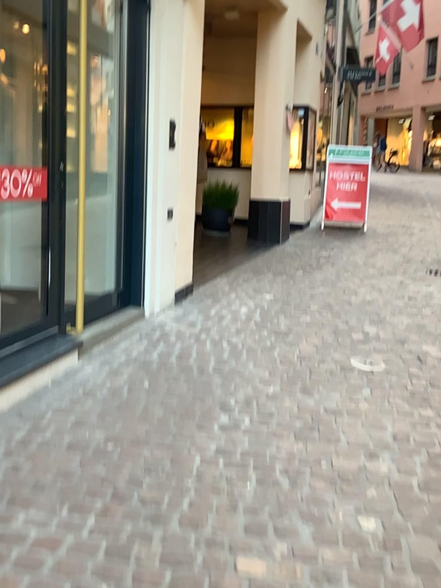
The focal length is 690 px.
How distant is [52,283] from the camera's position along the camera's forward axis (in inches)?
150

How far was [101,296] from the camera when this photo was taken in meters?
4.54

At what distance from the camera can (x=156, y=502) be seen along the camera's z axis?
96.6 inches

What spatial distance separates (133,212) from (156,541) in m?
2.86

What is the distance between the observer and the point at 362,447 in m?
2.96

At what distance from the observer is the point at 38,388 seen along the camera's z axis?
3.34 meters

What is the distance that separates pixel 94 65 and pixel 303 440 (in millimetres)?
2420

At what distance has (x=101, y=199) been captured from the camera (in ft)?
14.6

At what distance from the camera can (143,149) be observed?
4.72m

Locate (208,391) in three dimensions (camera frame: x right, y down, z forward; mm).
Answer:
(-58, 482, 3478)

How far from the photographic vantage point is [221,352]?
13.4 ft

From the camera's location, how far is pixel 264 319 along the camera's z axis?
4.80 metres

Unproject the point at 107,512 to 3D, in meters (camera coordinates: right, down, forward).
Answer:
(-0.38, 0.73, 2.37)

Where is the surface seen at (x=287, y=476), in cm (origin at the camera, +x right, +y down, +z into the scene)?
(25, 69, 268)
